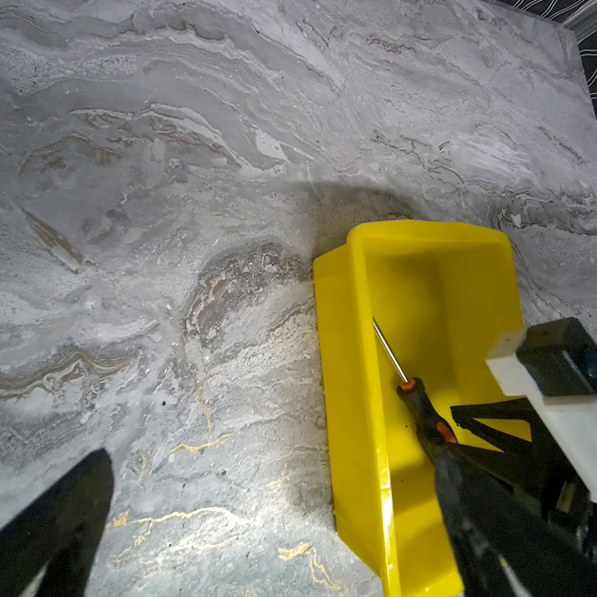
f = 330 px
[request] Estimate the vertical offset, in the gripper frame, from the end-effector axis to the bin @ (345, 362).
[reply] Shift 7.5cm down.
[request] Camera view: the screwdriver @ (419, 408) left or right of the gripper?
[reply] Right, that's it.
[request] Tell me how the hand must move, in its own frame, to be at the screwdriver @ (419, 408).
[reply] It's 13.2cm right, 14.4cm down and 16.2cm forward.
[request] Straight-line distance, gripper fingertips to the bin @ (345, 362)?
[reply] 16.7cm.
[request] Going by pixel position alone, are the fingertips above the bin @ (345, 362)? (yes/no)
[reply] No.
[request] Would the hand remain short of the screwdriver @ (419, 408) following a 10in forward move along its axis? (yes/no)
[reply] no
